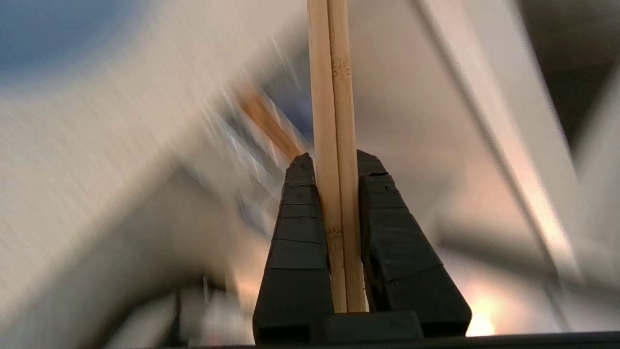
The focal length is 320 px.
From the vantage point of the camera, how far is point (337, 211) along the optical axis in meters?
0.11
